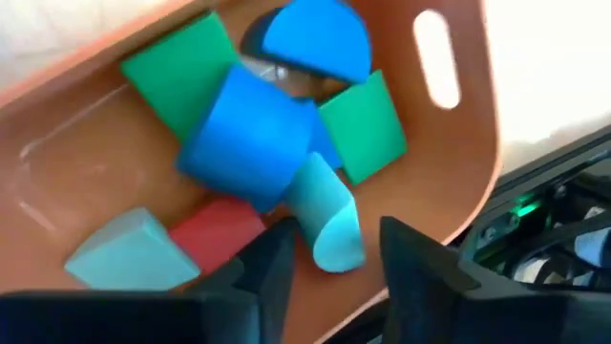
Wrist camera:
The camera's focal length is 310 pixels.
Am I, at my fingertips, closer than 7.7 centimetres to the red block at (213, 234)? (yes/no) Yes
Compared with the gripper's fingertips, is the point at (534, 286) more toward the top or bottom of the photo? Bottom
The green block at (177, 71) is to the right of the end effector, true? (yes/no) No
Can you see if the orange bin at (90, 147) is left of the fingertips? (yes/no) Yes
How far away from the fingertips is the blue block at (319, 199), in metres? Approximately 0.017 metres
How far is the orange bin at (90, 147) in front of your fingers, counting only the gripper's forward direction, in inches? Approximately 0.3 inches
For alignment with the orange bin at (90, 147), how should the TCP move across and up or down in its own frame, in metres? 0.086 metres to the left, then 0.026 metres up
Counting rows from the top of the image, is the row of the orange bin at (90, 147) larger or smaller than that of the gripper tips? Smaller
